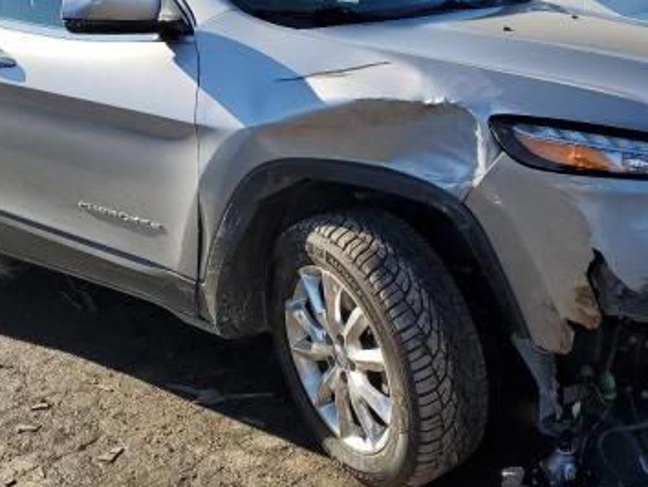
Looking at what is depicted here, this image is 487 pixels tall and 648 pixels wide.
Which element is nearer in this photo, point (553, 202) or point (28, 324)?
point (553, 202)

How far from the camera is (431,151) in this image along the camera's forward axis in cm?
240

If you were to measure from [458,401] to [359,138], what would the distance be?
29.2 inches

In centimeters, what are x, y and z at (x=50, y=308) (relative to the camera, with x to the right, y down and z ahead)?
(-122, 29, 424)

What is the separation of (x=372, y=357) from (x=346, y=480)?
50cm

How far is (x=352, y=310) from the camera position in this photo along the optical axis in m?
2.68

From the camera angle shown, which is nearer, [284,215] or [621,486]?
[621,486]

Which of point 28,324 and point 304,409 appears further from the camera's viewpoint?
point 28,324

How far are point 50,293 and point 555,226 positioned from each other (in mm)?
2846

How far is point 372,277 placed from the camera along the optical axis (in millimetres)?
2519

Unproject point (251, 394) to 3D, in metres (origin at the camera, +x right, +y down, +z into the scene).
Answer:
(-0.26, 0.54, 3.47)

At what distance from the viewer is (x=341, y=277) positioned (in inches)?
103

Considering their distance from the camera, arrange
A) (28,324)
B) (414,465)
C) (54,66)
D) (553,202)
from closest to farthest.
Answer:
1. (553,202)
2. (414,465)
3. (54,66)
4. (28,324)

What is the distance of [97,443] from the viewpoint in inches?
123

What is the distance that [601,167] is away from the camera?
87.3 inches

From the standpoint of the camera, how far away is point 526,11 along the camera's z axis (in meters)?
3.34

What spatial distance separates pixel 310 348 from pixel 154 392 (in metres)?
0.88

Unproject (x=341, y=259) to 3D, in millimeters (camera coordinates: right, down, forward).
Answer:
(47, 41, 2581)

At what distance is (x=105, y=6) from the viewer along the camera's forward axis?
277cm

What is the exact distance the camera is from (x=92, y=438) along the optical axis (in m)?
3.17

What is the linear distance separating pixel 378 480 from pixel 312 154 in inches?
37.3

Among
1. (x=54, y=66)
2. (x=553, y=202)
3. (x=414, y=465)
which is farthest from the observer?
(x=54, y=66)

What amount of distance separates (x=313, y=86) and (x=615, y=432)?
3.94 ft
